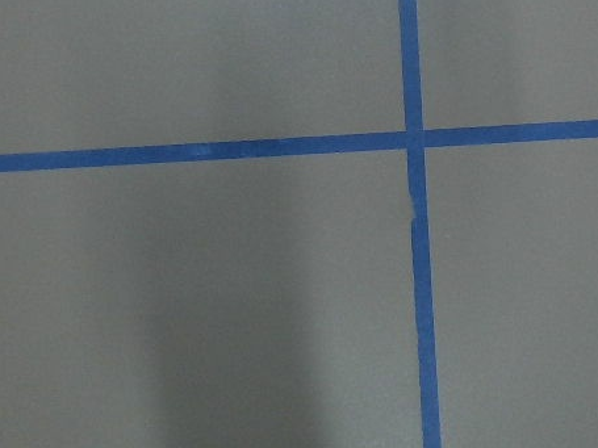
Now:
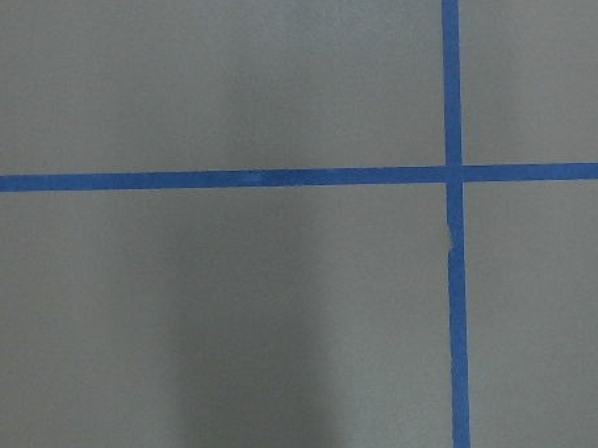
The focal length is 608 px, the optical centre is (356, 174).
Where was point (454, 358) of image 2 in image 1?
[420, 333]
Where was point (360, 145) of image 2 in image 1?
[314, 112]
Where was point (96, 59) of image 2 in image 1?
[28, 30]
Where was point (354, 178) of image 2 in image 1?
[308, 147]
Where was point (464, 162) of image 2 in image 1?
[425, 126]
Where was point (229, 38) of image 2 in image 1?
[169, 2]
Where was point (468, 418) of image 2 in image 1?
[437, 395]
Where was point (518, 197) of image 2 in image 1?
[484, 162]
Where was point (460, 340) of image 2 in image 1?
[427, 315]
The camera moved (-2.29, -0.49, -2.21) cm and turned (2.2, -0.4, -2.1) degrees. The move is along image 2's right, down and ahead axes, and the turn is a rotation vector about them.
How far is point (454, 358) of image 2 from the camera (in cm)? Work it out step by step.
In image 1: (420, 333)
Lens distortion: small
With the camera's turn undone = (420, 333) rotated by (-2.2, 0.4, 2.1) degrees = (419, 361)
Parallax in x = 419 - 454 = -35 px
Pixels from centre = 419 - 356 = 63 px
Depth = (focal length * move right - pixels from centre * move ahead) / parallax = (608 * (-2.29) - 63 * (-2.21)) / (-35) = (-1392.32 - (-139.23)) / (-35) = -1253.09 / (-35) = 35.8 cm
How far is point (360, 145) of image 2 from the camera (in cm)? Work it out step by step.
In image 1: (314, 112)
Lens distortion: small
With the camera's turn undone = (314, 112) rotated by (-2.2, 0.4, 2.1) degrees = (320, 134)
Parallax in x = 320 - 360 = -40 px
Pixels from centre = 320 - 356 = -36 px
Depth = (focal length * move right - pixels from centre * move ahead) / parallax = (608 * (-2.29) - (-36) * (-2.21)) / (-40) = (-1392.32 - 79.56) / (-40) = -1471.88 / (-40) = 36.8 cm
